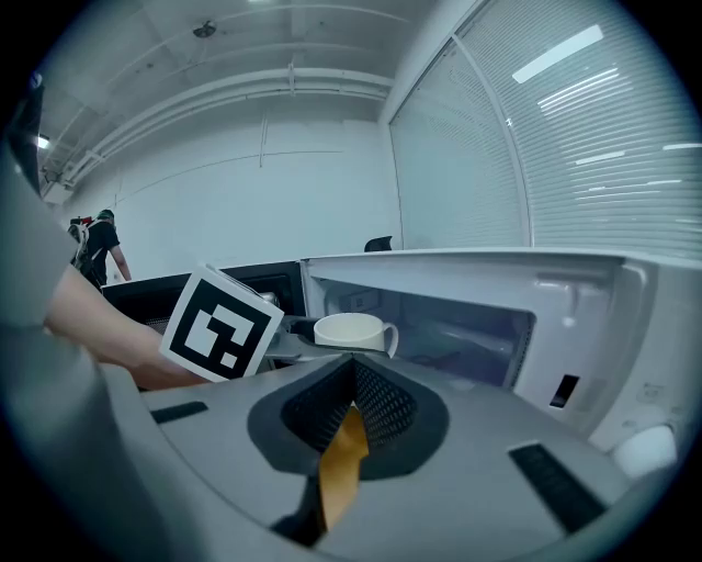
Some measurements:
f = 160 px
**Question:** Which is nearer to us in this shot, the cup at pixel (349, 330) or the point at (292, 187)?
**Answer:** cup at pixel (349, 330)

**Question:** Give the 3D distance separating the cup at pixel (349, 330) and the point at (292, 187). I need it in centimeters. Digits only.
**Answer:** 184.2

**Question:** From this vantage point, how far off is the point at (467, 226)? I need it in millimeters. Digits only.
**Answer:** 843

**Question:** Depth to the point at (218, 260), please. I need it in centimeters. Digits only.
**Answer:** 147.5

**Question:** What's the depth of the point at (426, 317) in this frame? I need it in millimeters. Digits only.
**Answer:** 425

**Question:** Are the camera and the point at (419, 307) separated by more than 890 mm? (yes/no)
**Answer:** no

